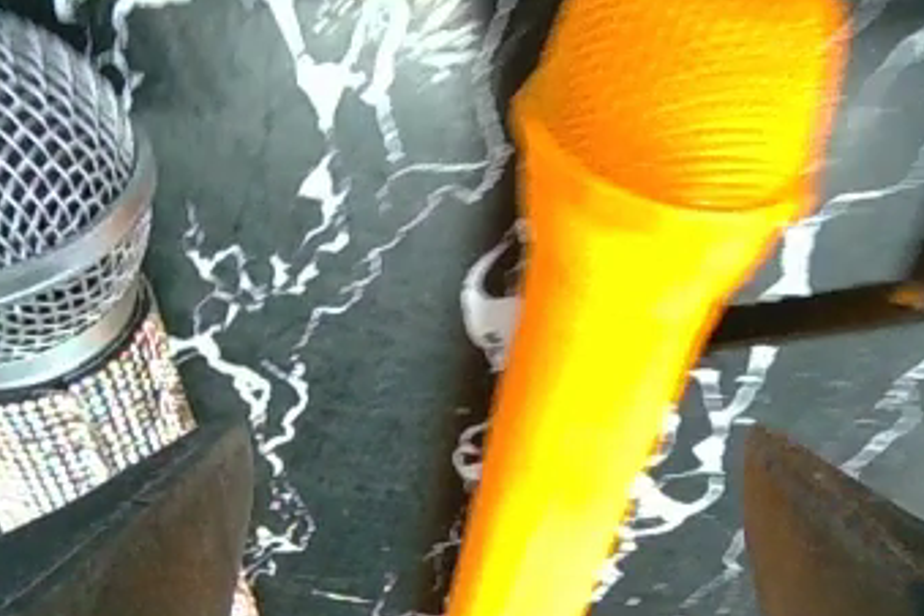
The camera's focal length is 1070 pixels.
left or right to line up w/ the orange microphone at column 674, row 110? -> right
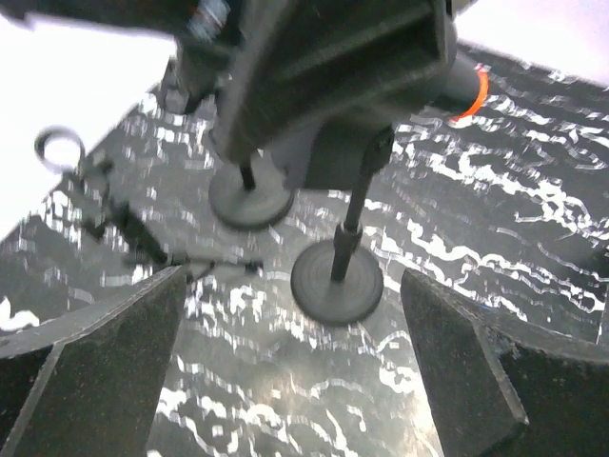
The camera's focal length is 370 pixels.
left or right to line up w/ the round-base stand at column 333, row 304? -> right
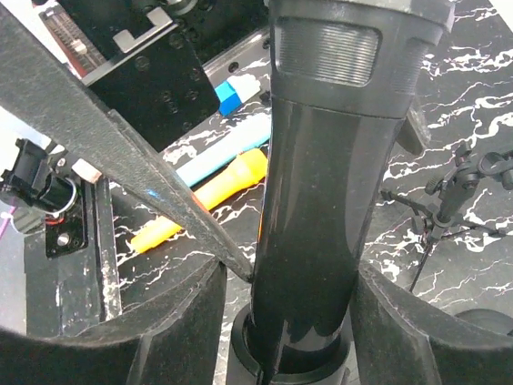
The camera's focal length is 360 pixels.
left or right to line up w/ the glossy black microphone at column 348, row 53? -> right
